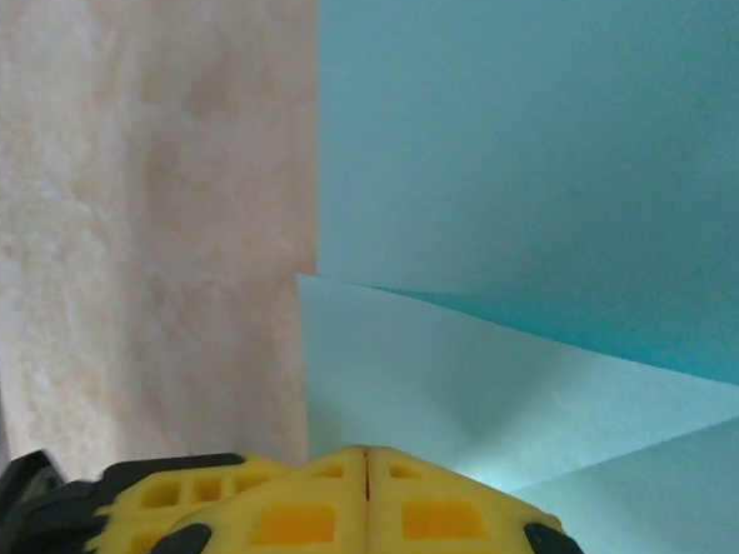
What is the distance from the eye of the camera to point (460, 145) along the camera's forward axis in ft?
0.336

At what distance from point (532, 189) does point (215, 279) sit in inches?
4.67

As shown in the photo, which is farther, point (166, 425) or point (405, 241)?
point (166, 425)

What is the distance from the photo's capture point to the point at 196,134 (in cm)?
17.0

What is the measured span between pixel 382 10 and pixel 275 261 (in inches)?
2.92

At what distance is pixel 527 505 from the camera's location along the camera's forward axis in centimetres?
6.8

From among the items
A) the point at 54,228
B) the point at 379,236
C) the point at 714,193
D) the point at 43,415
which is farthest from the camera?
the point at 43,415

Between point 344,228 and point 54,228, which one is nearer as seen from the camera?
point 344,228

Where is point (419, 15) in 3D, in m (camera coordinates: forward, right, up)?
(0.105, 0.011, 0.055)

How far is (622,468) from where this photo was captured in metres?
0.089

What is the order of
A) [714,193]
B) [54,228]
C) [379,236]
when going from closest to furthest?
[714,193], [379,236], [54,228]

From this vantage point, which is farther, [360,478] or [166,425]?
[166,425]

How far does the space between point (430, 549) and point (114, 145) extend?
21.9 centimetres

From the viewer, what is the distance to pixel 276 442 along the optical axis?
0.162 metres

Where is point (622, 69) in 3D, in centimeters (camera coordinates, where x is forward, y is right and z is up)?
(8.1, 4.1, 3.4)

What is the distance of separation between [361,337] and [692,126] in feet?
0.274

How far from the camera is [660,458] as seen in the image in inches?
3.33

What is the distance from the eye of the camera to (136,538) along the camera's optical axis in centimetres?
11.1

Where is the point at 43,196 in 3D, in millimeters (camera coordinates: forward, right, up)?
(295, -199, 49)

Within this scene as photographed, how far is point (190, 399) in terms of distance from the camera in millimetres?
200

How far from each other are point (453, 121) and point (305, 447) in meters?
0.105

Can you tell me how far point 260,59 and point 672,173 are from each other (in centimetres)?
11.1

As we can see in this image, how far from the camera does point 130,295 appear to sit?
0.226 metres
